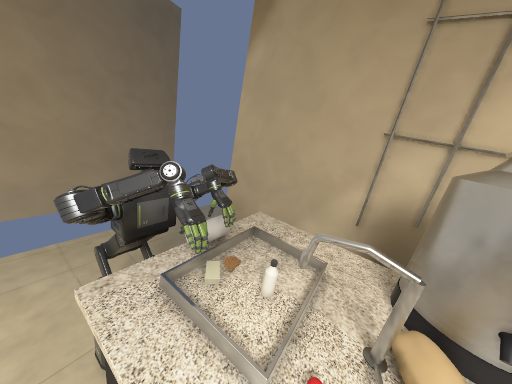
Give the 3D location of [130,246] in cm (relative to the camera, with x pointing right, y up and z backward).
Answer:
(-81.0, -35.2, -117.5)

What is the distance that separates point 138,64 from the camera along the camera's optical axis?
2753mm

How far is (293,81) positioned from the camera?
1.69m

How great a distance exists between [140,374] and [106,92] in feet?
10.96

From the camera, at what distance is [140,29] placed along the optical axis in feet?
8.68

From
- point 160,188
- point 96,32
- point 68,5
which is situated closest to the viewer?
point 160,188

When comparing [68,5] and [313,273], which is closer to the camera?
[313,273]

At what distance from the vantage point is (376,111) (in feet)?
4.52

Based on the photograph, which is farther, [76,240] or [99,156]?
[99,156]

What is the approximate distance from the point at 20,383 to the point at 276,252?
62.05 inches

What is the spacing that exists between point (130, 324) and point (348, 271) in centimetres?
100.5

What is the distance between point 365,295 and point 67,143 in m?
3.56

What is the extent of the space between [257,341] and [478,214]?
803mm

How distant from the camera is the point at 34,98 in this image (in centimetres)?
207.9

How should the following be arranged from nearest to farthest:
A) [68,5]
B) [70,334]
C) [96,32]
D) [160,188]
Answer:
[160,188] → [70,334] → [68,5] → [96,32]

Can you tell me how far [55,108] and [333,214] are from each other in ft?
11.28

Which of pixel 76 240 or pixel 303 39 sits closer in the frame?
pixel 303 39

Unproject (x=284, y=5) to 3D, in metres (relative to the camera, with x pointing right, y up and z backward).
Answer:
(0.257, 1.683, -1.642)

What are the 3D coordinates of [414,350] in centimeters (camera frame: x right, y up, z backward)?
(49.1, -49.1, -56.3)

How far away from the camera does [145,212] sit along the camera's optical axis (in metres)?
0.94

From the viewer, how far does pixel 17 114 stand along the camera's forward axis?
2020mm

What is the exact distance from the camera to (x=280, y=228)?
4.434 ft

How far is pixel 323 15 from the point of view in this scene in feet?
4.87
